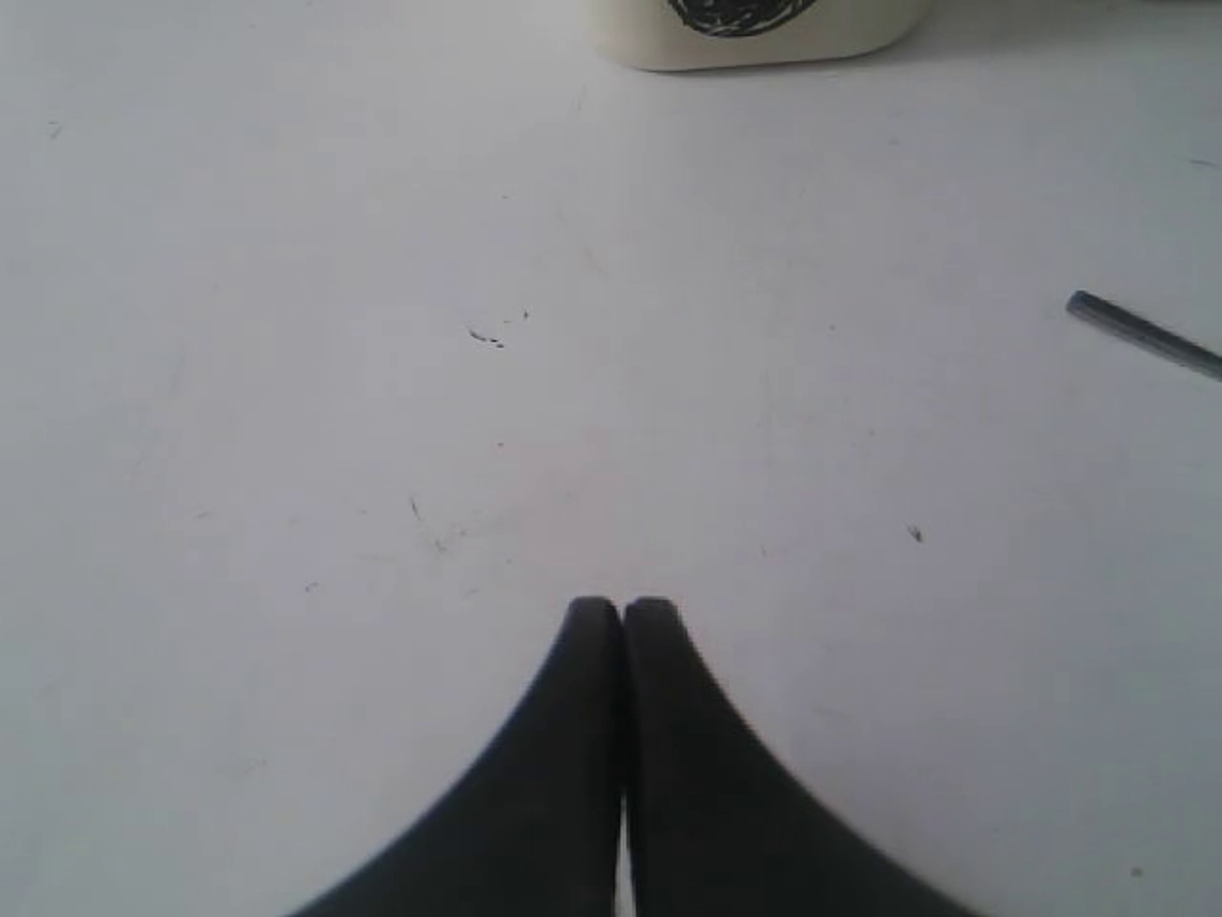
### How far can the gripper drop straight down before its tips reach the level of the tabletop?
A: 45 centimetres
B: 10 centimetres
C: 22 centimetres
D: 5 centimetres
B

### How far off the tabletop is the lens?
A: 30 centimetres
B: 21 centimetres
B

